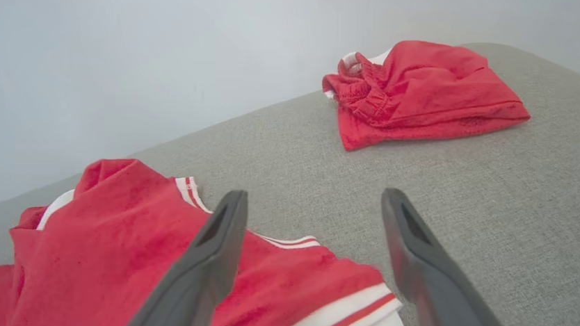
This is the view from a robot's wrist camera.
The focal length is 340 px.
More than 200 millimetres wide: is that true of the red cloth near (424, 96)? nope
I'd like the distance from the camera to the garment near (37, 312). Report lengths in mm. Write numbers in words. one hundred sixty-six millimetres
